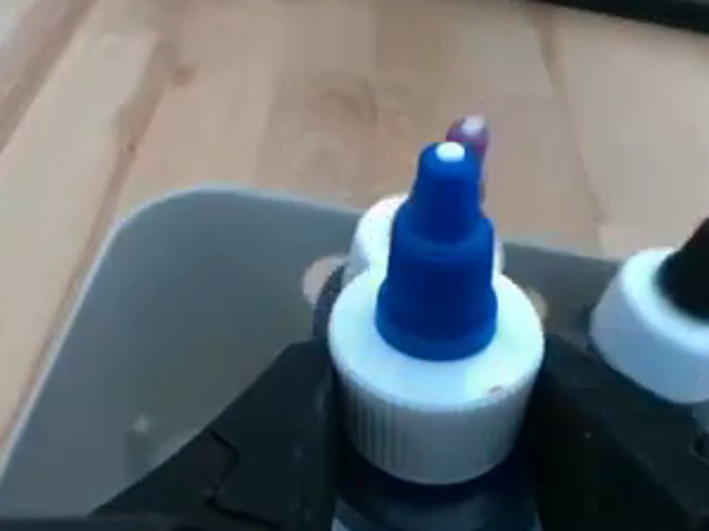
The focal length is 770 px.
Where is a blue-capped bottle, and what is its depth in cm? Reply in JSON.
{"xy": [437, 344], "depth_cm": 8.7}
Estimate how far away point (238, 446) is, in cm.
7.1
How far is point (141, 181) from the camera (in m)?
0.286
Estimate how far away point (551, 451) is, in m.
0.090
